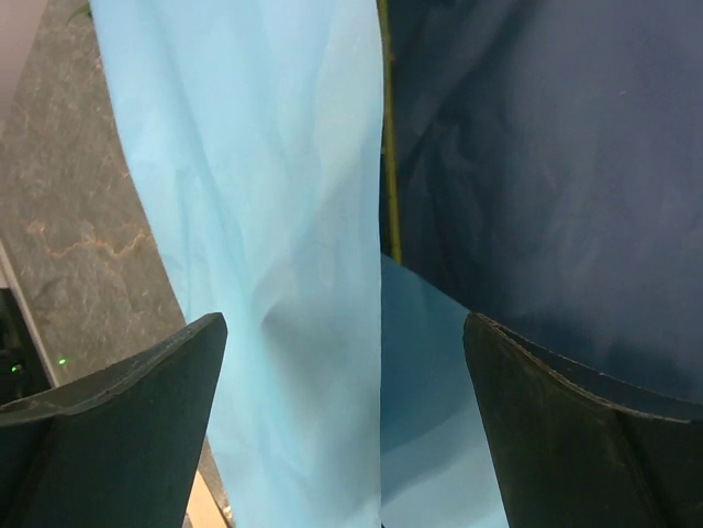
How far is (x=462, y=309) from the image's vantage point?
0.182 m

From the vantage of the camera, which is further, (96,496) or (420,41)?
(420,41)

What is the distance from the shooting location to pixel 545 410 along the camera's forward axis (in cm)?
8.9

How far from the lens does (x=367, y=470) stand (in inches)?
5.84

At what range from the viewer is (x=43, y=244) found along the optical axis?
0.400 meters

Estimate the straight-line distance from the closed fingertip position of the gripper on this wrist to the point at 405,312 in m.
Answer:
0.050

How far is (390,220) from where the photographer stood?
0.653 feet

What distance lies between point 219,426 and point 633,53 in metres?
0.225

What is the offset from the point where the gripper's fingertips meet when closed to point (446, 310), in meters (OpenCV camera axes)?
(0.044, -0.001, 0.036)

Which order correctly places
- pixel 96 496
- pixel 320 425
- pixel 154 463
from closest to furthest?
1. pixel 96 496
2. pixel 154 463
3. pixel 320 425

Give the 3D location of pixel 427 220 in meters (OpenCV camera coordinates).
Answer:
(0.035, -0.020, 0.192)

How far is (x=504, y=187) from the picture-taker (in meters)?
0.174

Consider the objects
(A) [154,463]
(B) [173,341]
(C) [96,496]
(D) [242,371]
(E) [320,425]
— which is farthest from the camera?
(D) [242,371]

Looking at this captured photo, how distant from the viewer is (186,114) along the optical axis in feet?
0.646

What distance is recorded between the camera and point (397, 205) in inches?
7.84

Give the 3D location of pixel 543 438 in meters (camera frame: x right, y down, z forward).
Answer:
(0.041, 0.036, 0.090)

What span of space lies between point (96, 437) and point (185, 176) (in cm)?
15.7

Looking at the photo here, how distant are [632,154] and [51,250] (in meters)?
0.446

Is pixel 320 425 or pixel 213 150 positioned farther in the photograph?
pixel 213 150

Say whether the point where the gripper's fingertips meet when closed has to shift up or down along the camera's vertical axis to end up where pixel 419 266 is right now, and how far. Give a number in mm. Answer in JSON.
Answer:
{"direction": "up", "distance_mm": 20}

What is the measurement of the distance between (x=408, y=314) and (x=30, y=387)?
0.374 metres

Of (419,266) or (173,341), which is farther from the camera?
(419,266)

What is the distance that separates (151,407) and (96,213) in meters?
0.313

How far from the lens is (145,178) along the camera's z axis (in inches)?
9.02

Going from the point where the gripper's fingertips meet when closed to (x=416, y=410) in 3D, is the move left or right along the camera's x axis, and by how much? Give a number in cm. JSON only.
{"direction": "right", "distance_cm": 3.1}

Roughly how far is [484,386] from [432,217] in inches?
3.38

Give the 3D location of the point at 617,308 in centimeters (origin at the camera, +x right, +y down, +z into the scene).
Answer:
(9.6, 1.6, 15.3)
